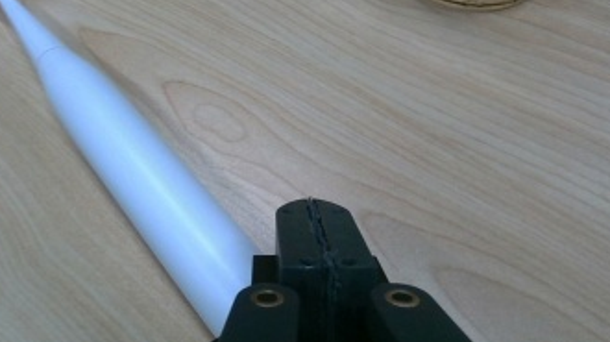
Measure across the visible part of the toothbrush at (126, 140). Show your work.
Real span ~ 2.5 cm
Opposite edges: (92, 166), (149, 124)
Span in pixels = sqrt((149 - 92)**2 + (166 - 124)**2) = 71 px
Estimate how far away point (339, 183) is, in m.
0.14
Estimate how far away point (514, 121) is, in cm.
14.9
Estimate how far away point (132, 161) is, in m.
0.14
